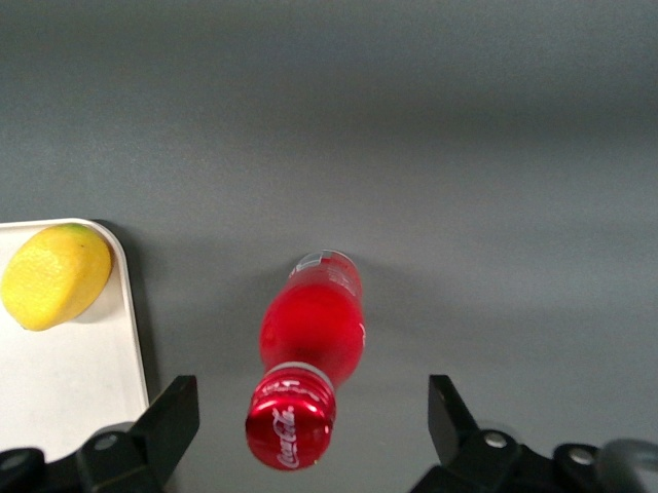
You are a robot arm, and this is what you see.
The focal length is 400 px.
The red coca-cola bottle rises 17.7 cm from the table.
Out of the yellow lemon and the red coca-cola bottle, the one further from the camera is the yellow lemon.
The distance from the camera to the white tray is 31.3 cm.
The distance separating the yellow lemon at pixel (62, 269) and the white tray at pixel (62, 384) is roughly 12.5 cm.
